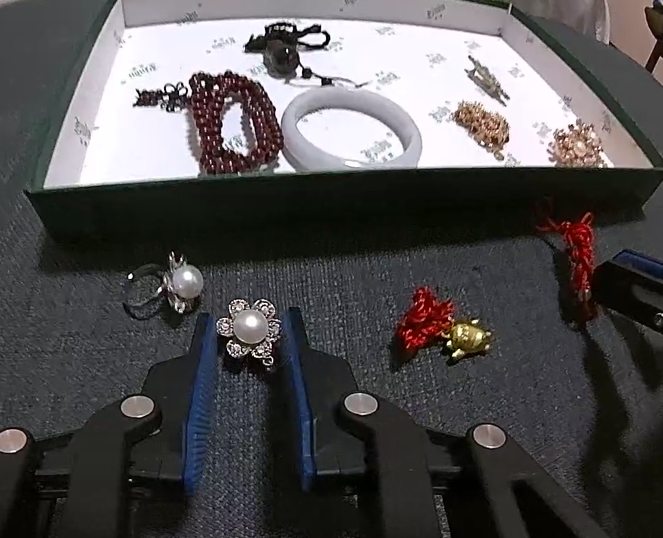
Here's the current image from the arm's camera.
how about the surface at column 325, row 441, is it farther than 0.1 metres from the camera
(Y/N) N
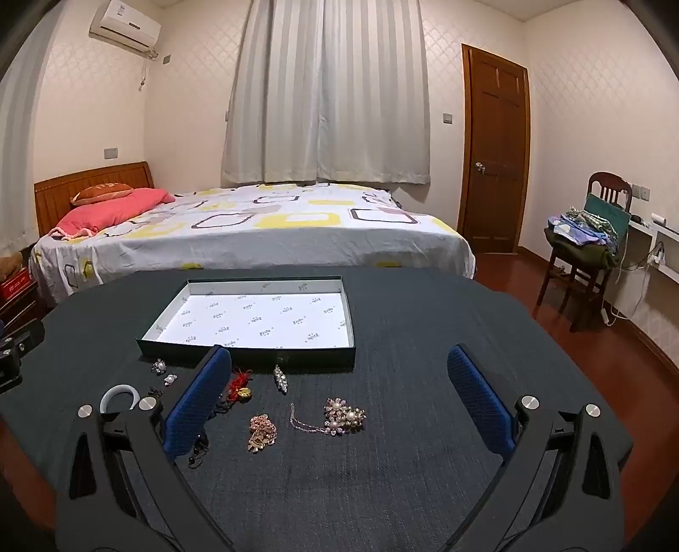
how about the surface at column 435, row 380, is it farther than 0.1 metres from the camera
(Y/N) Y
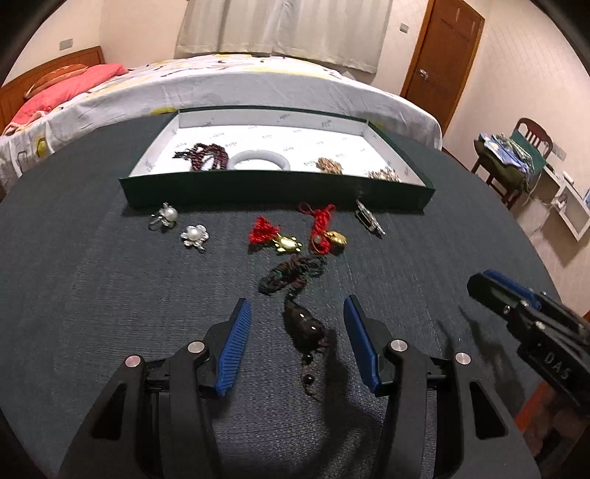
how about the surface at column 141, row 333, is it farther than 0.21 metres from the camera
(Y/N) N
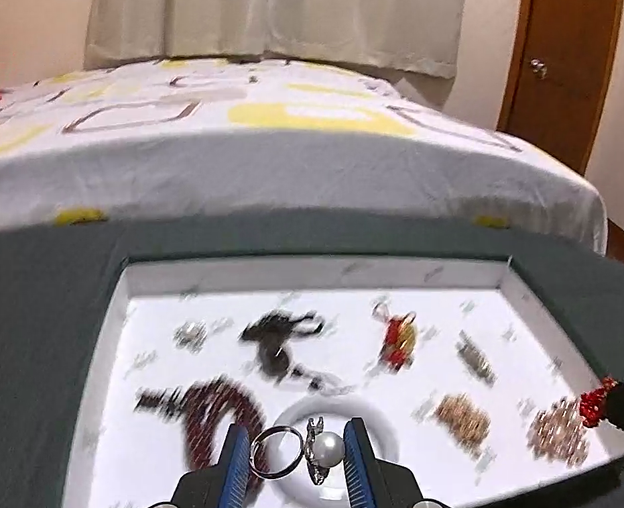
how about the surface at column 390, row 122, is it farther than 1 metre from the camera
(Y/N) N
